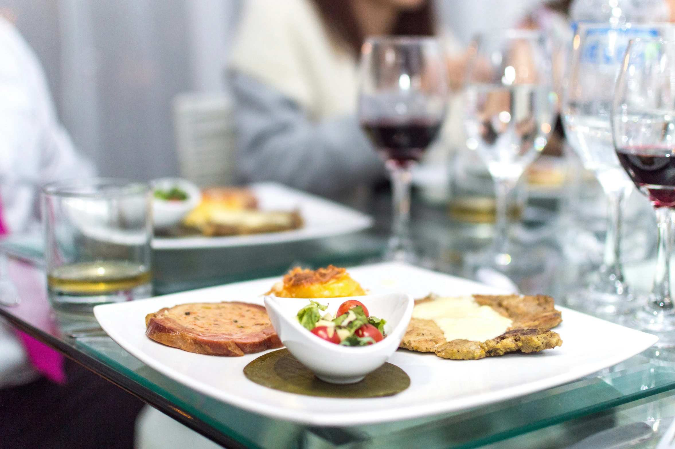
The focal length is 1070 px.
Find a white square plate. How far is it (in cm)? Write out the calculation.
Position in the image: (422, 369)
Endpoints: (102, 324), (645, 348)
Size in pixels = √((645 - 102)² + (348 - 324)²) = 544 px
Real size ≈ 31.0 cm
Distance from the camera = focal length · real size / size in pixels = 1070 · 31.0 / 544 = 61.0 cm
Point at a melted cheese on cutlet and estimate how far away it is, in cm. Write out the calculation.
Position in the image: (463, 318)
Endpoints: (414, 308), (507, 328)
Size in pixels = √((507 - 414)² + (328 - 308)²) = 95 px
Real size ≈ 6.1 cm
Distance from the camera = focal length · real size / size in pixels = 1070 · 6.1 / 95 = 68.7 cm
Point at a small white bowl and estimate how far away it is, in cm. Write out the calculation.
Position in the image: (336, 354)
Endpoints: (279, 337), (405, 332)
Size in pixels = √((405 - 279)² + (337 - 332)²) = 126 px
Real size ≈ 6.9 cm
Distance from the camera = focal length · real size / size in pixels = 1070 · 6.9 / 126 = 58.6 cm
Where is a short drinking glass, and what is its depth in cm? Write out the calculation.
Position in the image: (96, 243)
Endpoints: (89, 313), (101, 178)
Size in pixels = √((101 - 89)² + (313 - 178)²) = 136 px
Real size ≈ 10.1 cm
Distance from the camera = focal length · real size / size in pixels = 1070 · 10.1 / 136 = 79.5 cm
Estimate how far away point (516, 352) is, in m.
0.64
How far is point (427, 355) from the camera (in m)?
0.64
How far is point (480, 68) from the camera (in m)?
0.95
